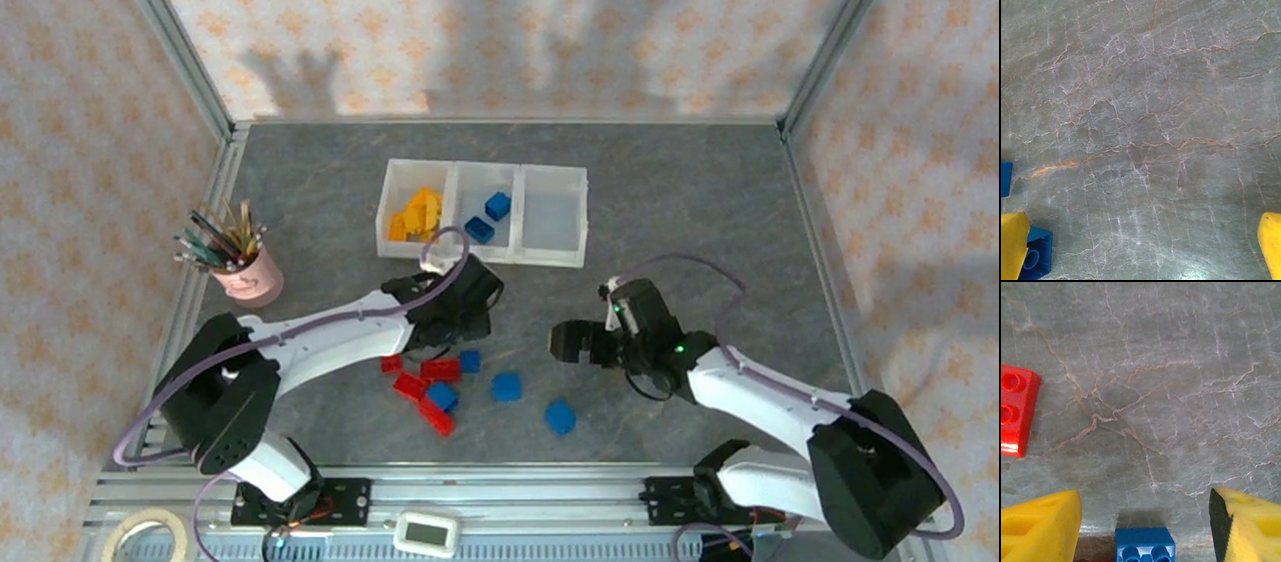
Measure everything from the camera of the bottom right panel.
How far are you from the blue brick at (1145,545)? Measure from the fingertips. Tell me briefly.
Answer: The gap between the jaw tips and the blue brick at (1145,545) is about 0.055 m.
